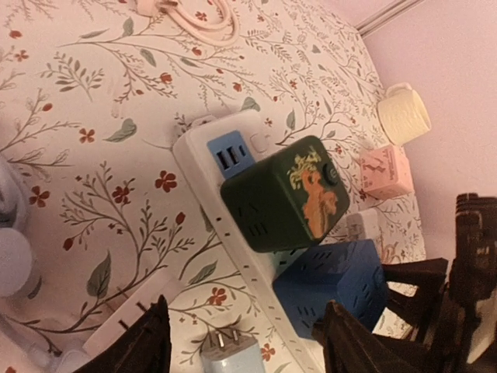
Input: width of the dark green cube near 285,202?
Output: 0.072 meters
Input: What's farther from the viewpoint: the plug near 237,355 or the pink cube near 385,170?
Output: the pink cube
Input: What distance is the dark green cube near 285,202 from the camera at?
Output: 0.138 meters
